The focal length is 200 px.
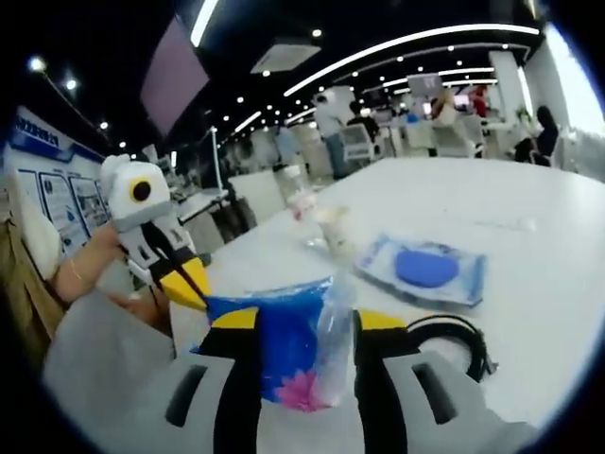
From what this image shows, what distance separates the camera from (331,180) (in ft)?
13.63

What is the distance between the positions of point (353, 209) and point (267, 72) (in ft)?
12.43

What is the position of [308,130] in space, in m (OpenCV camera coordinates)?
(0.057, -2.422, 4.839)

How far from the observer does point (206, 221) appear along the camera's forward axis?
1.70 metres

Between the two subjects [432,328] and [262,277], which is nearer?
[432,328]

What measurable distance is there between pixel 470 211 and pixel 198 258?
0.51 metres

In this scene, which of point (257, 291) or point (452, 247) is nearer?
point (452, 247)

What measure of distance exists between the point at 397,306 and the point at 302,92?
5.51 meters

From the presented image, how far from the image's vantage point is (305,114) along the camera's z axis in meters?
4.71

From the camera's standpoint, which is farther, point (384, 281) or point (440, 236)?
point (440, 236)

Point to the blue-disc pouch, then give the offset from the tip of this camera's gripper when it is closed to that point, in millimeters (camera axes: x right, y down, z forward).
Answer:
(427, 270), offset (166, 13, 122)

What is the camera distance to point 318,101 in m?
3.38

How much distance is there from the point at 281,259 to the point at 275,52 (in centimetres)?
320.8

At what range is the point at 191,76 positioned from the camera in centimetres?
43.8

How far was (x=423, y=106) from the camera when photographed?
2303 mm

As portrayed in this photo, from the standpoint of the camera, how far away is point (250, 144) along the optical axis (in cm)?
481.3

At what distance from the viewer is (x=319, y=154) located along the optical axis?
475.9cm

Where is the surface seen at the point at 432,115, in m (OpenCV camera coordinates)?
(1.317, -1.121, 1.572)
